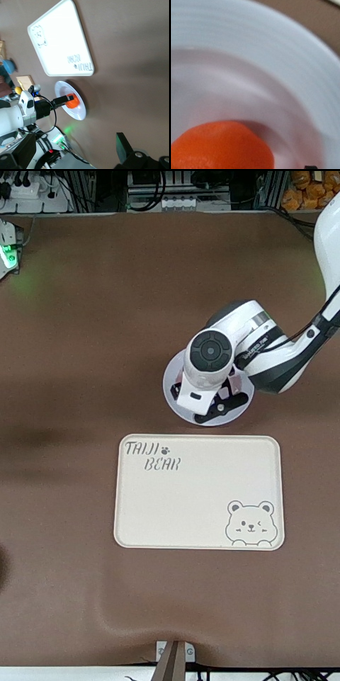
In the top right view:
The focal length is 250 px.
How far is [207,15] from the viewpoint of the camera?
5.14 inches

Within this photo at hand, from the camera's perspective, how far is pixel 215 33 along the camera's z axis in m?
0.137

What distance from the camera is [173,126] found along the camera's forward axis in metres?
0.179

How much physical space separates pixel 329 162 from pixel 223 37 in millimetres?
101

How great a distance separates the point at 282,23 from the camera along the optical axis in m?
0.130

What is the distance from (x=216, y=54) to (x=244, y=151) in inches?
2.23

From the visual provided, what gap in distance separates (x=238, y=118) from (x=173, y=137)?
1.97 inches

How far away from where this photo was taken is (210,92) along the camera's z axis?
6.37 inches

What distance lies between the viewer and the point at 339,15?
0.145 metres

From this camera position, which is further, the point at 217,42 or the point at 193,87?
the point at 193,87

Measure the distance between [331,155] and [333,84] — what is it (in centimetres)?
4.9

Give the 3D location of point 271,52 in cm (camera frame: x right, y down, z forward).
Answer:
(0.9, -1.7, 13.8)

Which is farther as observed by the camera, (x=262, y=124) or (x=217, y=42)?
(x=262, y=124)

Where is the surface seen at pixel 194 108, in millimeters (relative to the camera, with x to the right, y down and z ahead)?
(-42, 17, 173)

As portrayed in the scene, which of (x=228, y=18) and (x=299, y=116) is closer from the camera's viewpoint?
(x=228, y=18)

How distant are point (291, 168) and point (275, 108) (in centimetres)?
4.7

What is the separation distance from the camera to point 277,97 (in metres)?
0.155

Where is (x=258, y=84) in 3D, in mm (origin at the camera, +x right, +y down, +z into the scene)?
(2, 0, 153)

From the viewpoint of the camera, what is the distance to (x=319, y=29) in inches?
5.89

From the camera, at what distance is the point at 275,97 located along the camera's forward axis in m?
0.156
